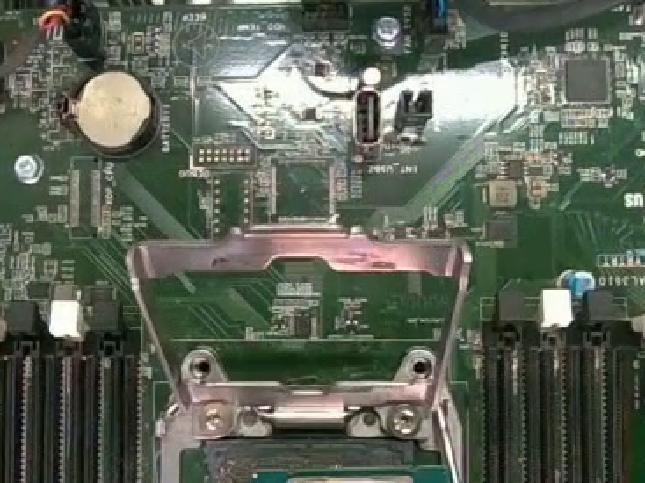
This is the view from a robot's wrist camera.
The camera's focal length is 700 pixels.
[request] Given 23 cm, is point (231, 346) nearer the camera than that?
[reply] yes
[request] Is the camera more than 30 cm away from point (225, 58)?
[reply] no
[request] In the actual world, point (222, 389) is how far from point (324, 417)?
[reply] 2.7 cm
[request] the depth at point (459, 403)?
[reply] 17.4 cm
